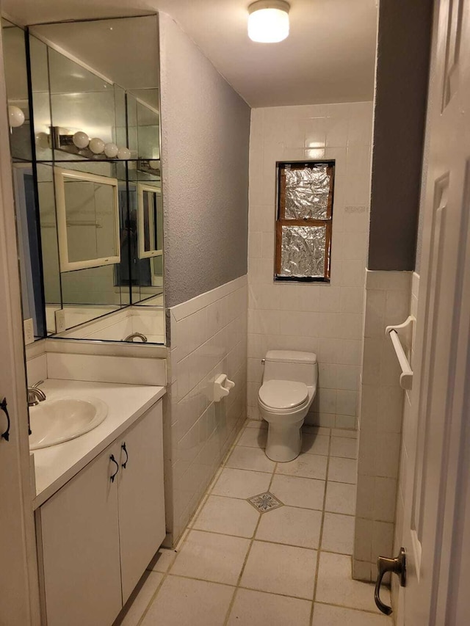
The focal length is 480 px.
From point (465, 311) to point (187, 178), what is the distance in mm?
1968

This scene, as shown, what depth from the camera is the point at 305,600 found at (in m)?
2.02

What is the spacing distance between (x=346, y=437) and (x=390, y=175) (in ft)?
7.44

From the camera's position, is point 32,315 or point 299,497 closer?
point 32,315

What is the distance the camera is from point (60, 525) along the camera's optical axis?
1.45 meters

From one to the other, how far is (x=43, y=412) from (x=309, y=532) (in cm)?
147

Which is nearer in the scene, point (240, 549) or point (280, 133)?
point (240, 549)

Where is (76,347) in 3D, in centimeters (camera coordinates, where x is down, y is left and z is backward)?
(16, 76, -228)

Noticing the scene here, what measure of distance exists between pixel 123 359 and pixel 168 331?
265 mm

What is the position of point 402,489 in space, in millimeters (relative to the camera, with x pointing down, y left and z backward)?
(670, -636, -1810)

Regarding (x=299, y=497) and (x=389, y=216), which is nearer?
(x=389, y=216)

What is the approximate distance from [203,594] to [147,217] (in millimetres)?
1757

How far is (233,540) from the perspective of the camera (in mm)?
2385

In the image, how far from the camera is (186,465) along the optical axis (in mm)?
2457

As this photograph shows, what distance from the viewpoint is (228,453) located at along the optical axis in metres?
3.26

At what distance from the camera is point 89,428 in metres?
1.71

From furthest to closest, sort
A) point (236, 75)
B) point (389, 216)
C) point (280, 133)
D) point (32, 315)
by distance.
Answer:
point (280, 133) > point (236, 75) > point (32, 315) > point (389, 216)

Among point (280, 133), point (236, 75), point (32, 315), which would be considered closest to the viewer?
point (32, 315)

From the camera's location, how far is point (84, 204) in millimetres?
2355

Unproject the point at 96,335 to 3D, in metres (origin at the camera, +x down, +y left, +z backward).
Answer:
(0.11, 0.69, -2.38)

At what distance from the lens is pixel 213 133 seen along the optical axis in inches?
104

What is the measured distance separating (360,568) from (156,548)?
36.0 inches

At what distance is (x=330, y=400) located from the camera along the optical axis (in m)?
3.66
